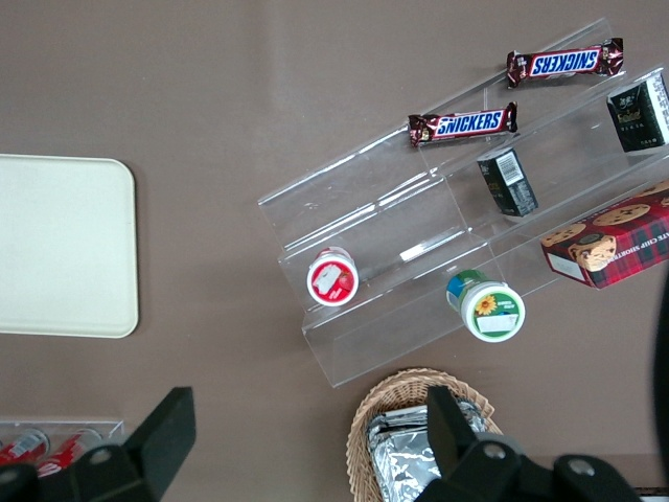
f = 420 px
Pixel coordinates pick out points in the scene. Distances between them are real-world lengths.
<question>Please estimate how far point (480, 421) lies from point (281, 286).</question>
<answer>12.6 inches</answer>
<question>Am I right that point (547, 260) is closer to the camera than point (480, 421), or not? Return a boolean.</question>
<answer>true</answer>
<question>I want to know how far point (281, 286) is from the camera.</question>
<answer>23.3 inches</answer>
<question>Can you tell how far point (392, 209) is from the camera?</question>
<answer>22.2 inches</answer>
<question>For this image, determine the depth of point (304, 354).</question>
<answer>24.0 inches</answer>
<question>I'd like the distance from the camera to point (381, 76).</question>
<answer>21.3 inches</answer>
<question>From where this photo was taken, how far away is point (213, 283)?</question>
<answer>23.2 inches</answer>
